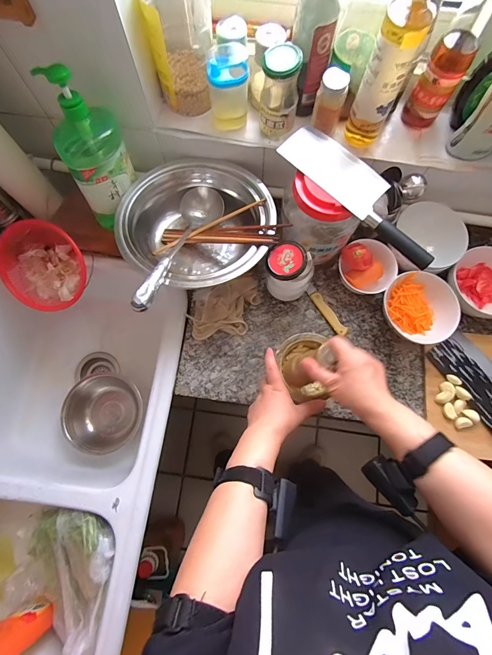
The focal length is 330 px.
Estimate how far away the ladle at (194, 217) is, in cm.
57.4
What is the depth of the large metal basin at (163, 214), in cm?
62.1
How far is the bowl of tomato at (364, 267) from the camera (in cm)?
64.6
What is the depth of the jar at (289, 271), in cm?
60.6
